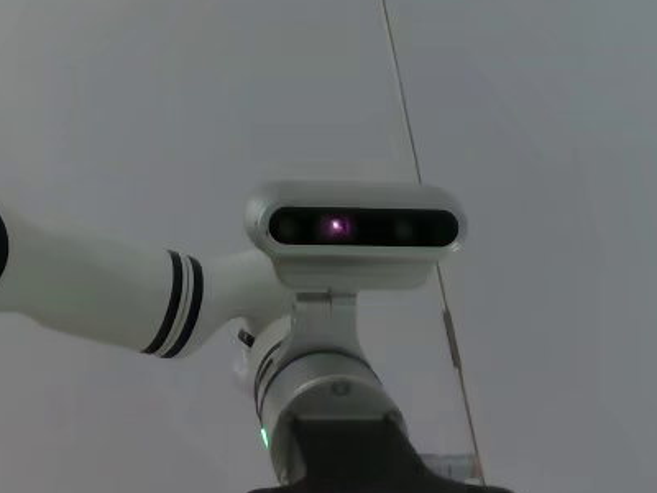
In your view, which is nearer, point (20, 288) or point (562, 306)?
point (20, 288)

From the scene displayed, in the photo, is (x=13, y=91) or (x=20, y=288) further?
(x=13, y=91)

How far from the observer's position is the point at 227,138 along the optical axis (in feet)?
2.535

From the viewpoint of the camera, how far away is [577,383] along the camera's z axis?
0.770 m

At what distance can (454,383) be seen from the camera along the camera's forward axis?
769 mm

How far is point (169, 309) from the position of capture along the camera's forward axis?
47.8cm

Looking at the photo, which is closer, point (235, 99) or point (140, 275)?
point (140, 275)

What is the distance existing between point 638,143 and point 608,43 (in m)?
0.079

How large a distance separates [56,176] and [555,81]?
0.393 meters

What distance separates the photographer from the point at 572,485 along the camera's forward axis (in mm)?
770

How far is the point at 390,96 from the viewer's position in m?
0.771

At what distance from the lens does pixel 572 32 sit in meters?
0.769

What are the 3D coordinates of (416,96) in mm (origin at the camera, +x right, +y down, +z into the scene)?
(67, -115, 769)

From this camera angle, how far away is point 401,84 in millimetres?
769

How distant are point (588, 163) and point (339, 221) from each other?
403 millimetres

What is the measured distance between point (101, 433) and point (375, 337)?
0.743 feet

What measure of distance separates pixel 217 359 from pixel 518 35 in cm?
33.7

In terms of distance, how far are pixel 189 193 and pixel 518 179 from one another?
9.96 inches

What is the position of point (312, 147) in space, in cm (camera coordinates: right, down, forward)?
(-1.2, -7.7, 77.0)

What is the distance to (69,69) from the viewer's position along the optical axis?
0.773 meters

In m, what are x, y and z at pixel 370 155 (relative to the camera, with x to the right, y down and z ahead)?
(0.032, -0.070, 0.769)
